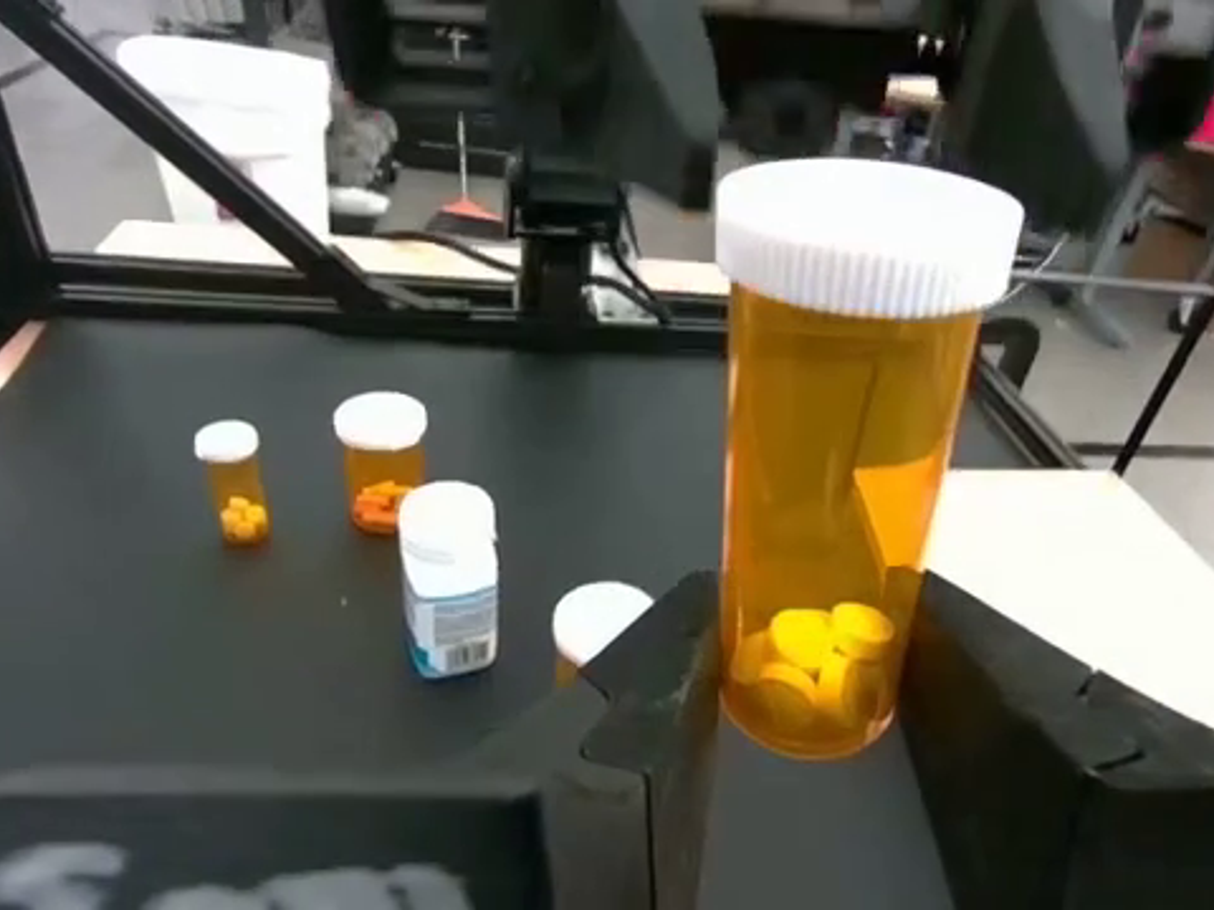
Physically, the white bottle at (x=446, y=514) is about 3.5 inches in length.
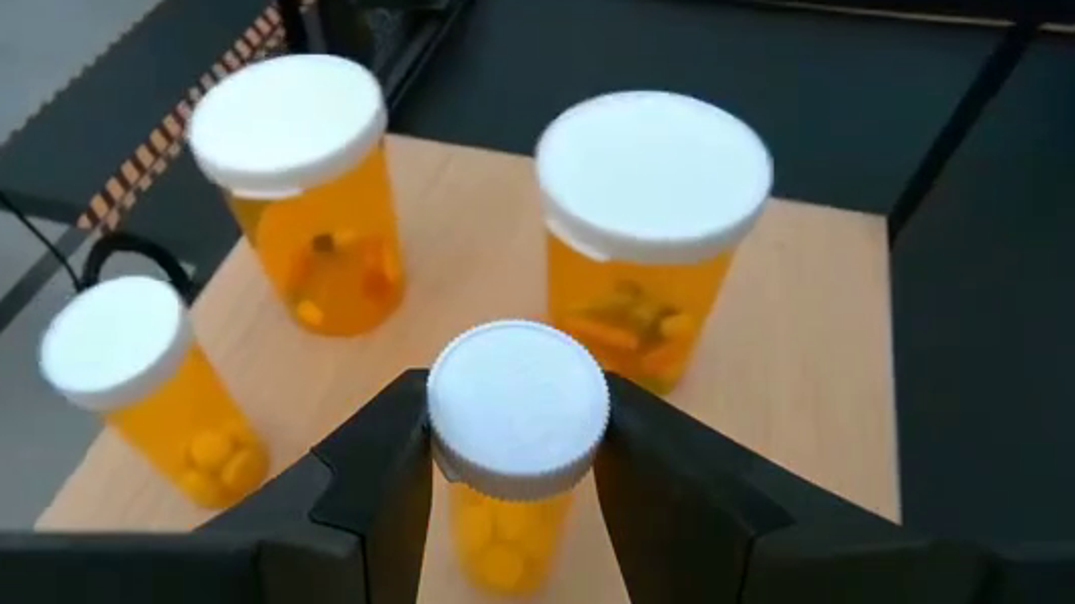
Physically, the orange pill bottle at (x=287, y=120) is about 2.9 inches in length.
